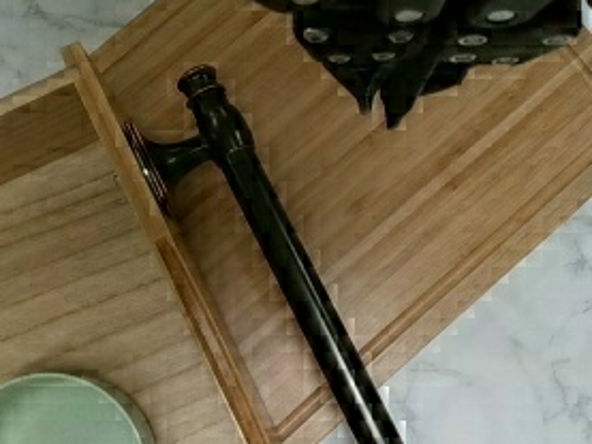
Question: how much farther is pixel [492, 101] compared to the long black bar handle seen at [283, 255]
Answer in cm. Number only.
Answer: 9.6

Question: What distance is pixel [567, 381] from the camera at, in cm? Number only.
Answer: 44.0

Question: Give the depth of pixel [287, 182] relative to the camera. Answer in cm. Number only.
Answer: 44.0

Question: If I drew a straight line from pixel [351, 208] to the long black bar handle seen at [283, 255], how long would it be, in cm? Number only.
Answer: 9.6

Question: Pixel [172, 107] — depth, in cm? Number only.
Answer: 44.0

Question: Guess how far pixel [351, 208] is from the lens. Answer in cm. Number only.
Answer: 43.8

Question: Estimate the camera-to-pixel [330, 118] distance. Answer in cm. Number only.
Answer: 44.8

